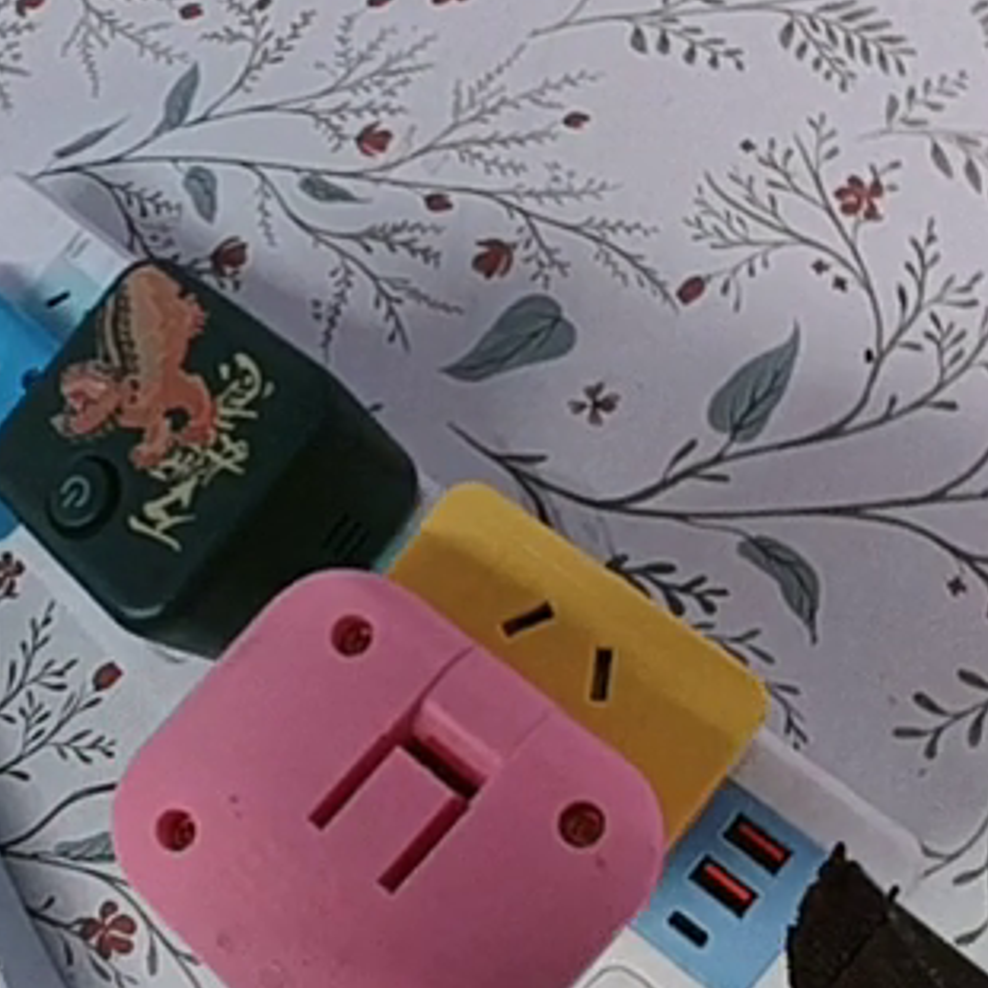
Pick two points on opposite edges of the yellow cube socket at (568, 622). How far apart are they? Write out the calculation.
True size ≈ 6.0 cm
Edge pixels: (440, 500), (726, 772)
Apparent size = √((726 − 440)² + (772 − 500)²) = 395 px
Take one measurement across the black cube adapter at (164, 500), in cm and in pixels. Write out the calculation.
True size ≈ 5.5 cm
Edge pixels: (83, 582), (308, 357)
Apparent size = √((308 − 83)² + (582 − 357)²) = 318 px
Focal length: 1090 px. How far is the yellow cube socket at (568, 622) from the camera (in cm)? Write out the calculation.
Distance = focal length × true size ÷ apparent size = 1090 × 6.0 ÷ 395 = 16.6 cm
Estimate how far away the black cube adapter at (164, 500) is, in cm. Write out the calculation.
Distance = focal length × true size ÷ apparent size = 1090 × 5.5 ÷ 318 = 18.9 cm
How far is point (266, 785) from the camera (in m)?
0.135
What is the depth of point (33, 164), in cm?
35.0
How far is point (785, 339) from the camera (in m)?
0.246
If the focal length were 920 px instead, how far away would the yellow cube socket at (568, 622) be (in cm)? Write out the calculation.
Distance = focal length × true size ÷ apparent size = 920 × 6.0 ÷ 395 = 14.0 cm
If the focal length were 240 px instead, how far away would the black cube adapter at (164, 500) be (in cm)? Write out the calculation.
Distance = focal length × true size ÷ apparent size = 240 × 5.5 ÷ 318 = 4.2 cm
